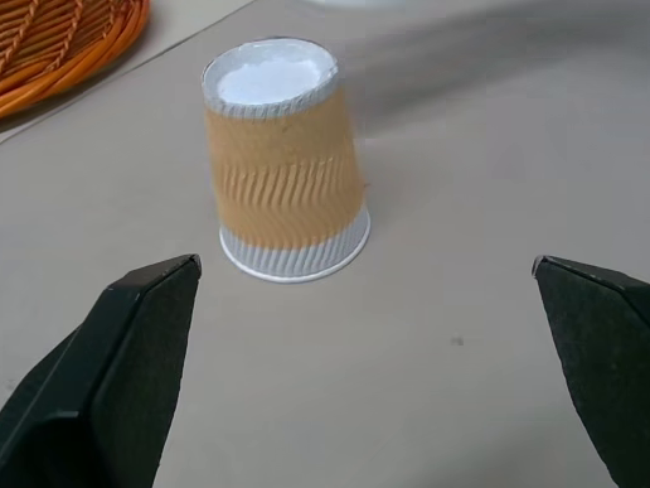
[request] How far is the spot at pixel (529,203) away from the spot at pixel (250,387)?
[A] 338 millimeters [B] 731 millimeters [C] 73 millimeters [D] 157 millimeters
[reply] D
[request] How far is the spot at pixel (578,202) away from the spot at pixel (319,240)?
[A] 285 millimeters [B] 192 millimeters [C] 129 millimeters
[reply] C
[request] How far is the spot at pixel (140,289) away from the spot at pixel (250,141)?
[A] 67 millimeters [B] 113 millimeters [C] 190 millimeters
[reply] B
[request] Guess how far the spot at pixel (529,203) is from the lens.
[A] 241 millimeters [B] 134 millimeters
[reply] A
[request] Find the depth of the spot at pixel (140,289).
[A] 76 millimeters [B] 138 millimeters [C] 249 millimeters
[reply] A
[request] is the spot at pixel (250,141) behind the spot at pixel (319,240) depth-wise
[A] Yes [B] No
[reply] B
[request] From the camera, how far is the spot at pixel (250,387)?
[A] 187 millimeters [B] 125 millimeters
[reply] A
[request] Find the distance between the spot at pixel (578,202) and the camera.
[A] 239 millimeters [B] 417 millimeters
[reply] A
